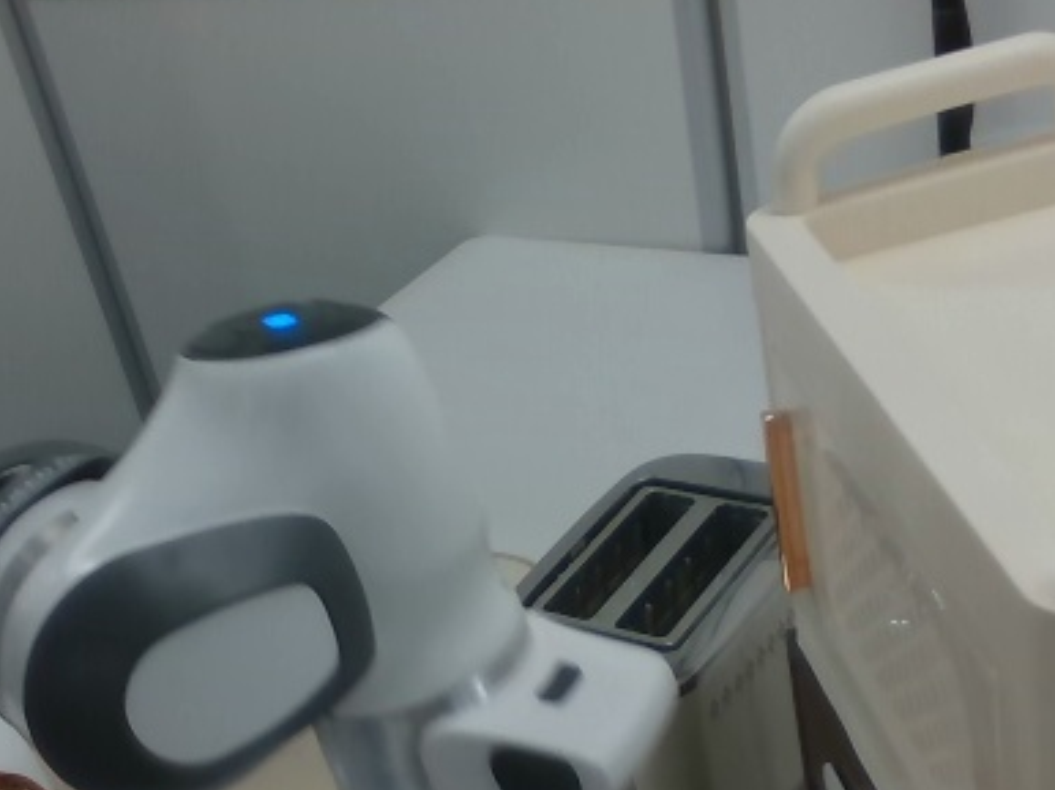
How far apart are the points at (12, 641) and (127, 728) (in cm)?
4.7
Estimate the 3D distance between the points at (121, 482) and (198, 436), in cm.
2.9
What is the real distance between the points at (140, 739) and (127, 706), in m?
0.01
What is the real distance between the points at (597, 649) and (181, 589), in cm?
16.3
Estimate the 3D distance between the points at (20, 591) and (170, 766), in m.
0.07
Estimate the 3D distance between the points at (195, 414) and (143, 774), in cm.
11.3
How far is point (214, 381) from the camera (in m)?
0.52
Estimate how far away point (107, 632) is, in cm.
49.2
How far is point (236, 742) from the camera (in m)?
0.51
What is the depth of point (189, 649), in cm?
49.8
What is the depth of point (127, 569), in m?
0.50
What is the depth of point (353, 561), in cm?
53.3
